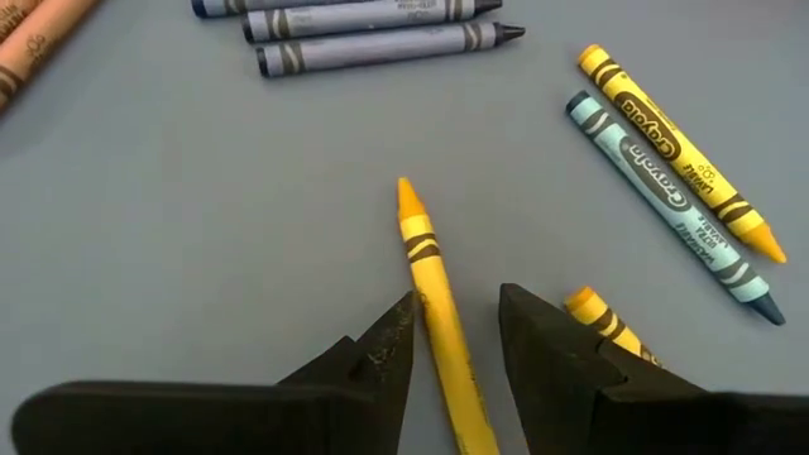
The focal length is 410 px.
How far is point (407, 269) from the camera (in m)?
0.112
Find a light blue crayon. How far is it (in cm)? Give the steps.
Position in the image: (670, 190)
Endpoints: (574, 96), (780, 324)
Span in pixels = √((780 − 574)² + (324 − 96)²) = 307 px
Physical span ≈ 9.0 cm
Depth = focal length × physical span / span in pixels = 410 × 9.0 / 307 = 12.0 cm
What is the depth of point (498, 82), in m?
0.138
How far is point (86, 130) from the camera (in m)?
0.113
